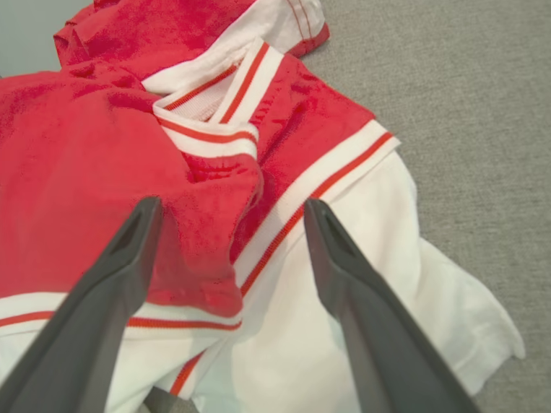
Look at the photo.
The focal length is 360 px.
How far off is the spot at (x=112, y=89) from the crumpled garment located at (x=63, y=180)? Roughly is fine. 6 centimetres
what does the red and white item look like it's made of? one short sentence It looks like soft woven or knit fabric.
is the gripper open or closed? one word Open
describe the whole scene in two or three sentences A crumpled red and white piece of clothing with striped trim is lying on a grey, fabric-like surface. Two dark gripper fingers reach in from the bottom of the view, over the clothing.
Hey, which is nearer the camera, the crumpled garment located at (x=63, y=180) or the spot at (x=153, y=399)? the crumpled garment located at (x=63, y=180)
